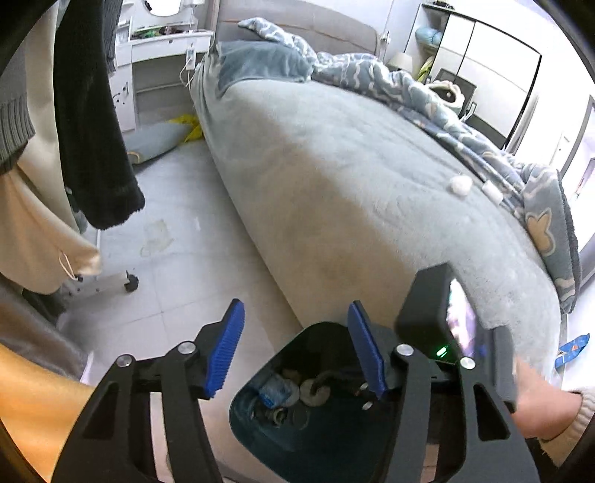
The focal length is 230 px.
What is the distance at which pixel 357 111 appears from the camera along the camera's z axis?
543 mm

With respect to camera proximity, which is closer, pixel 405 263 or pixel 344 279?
pixel 405 263

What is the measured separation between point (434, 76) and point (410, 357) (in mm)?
2683

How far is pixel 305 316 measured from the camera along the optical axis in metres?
0.463

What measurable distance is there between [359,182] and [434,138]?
0.566 m

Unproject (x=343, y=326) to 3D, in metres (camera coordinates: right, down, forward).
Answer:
(0.068, 0.115, 0.309)

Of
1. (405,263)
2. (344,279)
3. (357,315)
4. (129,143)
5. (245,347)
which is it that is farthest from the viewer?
(129,143)

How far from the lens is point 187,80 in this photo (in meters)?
1.000

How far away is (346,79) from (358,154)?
79.4 cm

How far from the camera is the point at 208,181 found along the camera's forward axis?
2.991ft

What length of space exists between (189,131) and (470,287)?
141.8cm

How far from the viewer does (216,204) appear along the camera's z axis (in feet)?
2.724

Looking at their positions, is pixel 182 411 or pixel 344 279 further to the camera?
pixel 344 279

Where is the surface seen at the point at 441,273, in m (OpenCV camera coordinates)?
(0.099, 0.018, 0.131)

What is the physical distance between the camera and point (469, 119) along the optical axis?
4.772 ft

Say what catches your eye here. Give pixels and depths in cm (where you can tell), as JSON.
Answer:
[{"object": "blue wrapper", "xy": [574, 350]}, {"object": "castor-footed rack", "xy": [130, 285], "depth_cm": 52.0}, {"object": "rumpled patterned quilt", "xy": [408, 86], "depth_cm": 68.3}, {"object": "white tissue ball", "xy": [460, 184], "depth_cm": 31.5}]

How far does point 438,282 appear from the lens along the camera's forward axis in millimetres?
124

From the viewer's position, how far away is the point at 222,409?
1.351ft
